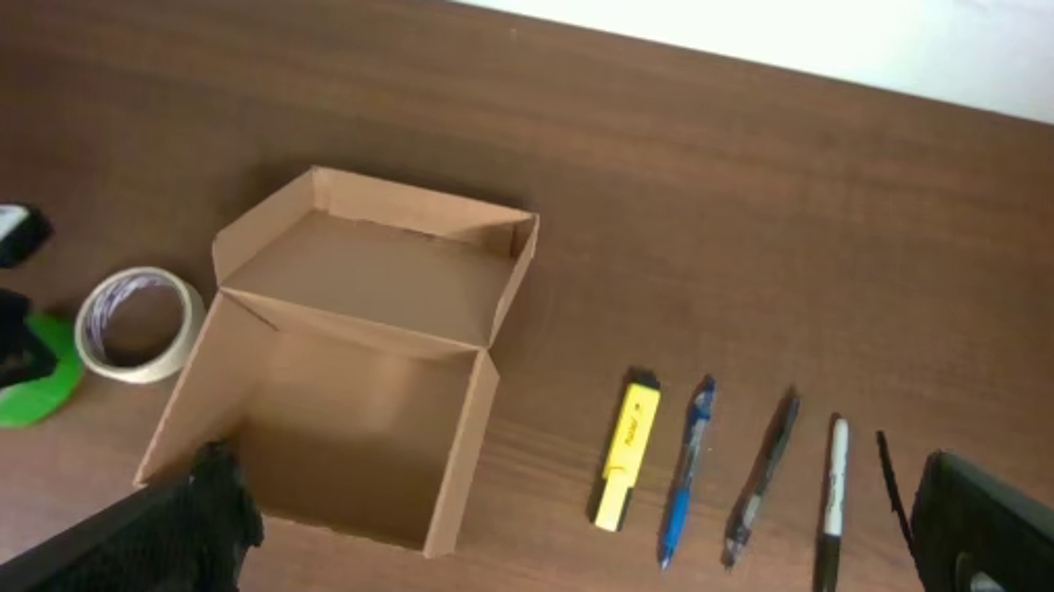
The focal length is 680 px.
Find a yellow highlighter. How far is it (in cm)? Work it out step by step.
Pixel: (642, 388)
Endpoints: (606, 527), (647, 376)
Size in pixels = √((647 − 606)² + (527 − 376)²) = 156 px
Actual size ≈ 11.8 cm
Distance from the camera = focal length × actual size ÷ size in pixels = 680 × 11.8 ÷ 156 = 51.4 cm
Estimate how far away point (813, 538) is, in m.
0.51
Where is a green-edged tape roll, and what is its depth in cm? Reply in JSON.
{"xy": [32, 399], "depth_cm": 49.7}
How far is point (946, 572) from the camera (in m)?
0.09
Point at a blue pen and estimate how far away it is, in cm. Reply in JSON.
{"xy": [698, 415], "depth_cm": 53.3}
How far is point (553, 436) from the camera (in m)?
0.53
